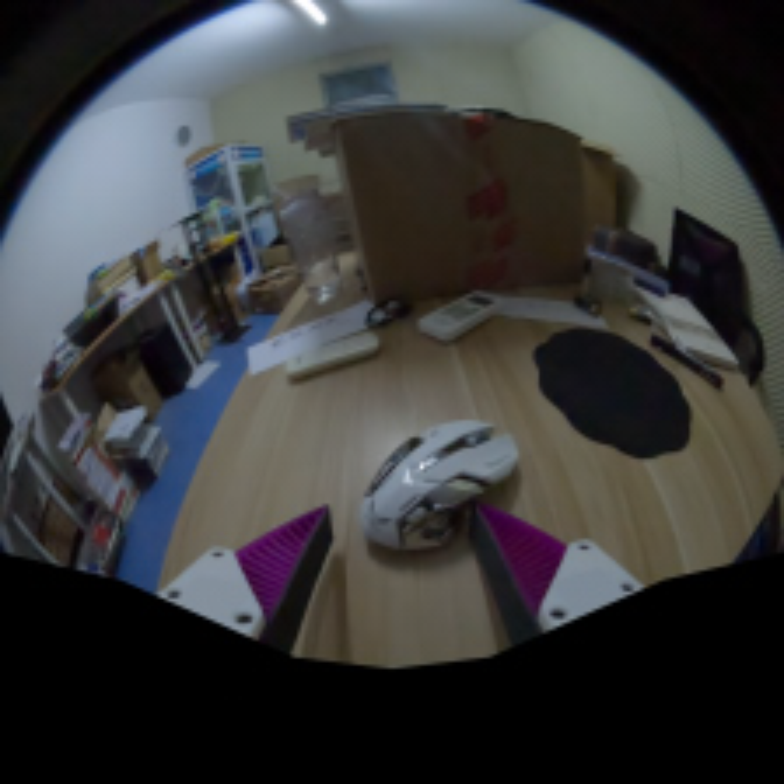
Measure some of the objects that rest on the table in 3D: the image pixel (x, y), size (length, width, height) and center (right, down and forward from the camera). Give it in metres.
white computer mouse: [414, 498]; [0.110, 0.057, 0.047]; [0.032, 0.063, 0.193] m

